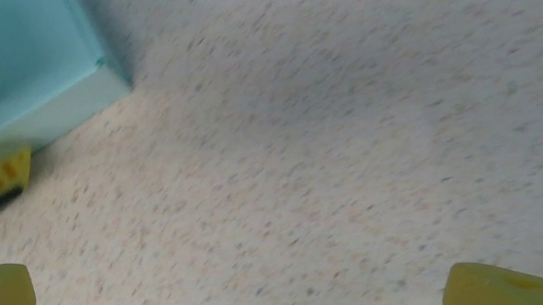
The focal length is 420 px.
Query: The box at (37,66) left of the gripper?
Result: yes
